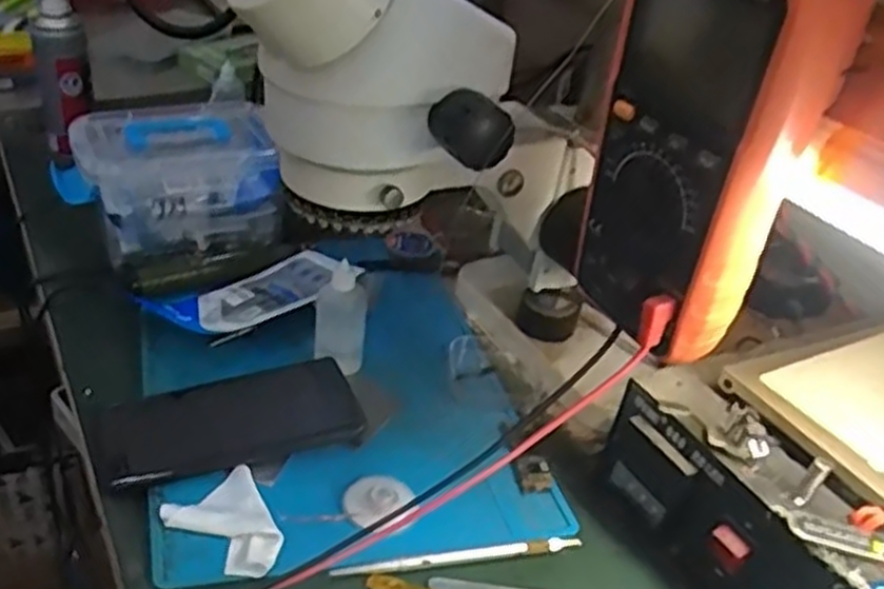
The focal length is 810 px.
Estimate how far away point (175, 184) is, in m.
0.657
